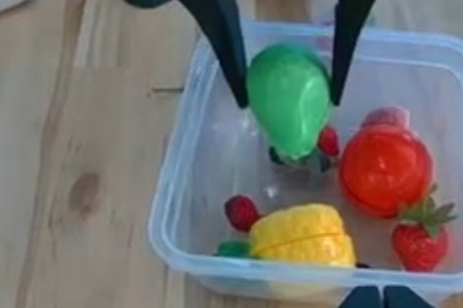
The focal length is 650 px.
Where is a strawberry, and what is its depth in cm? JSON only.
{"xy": [422, 239], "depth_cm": 36.1}
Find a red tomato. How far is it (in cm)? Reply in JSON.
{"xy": [386, 162], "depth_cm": 36.5}
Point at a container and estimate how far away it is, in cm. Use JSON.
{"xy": [418, 72], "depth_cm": 39.9}
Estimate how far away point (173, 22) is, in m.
0.487
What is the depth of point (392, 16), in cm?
49.3
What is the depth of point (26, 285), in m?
0.364
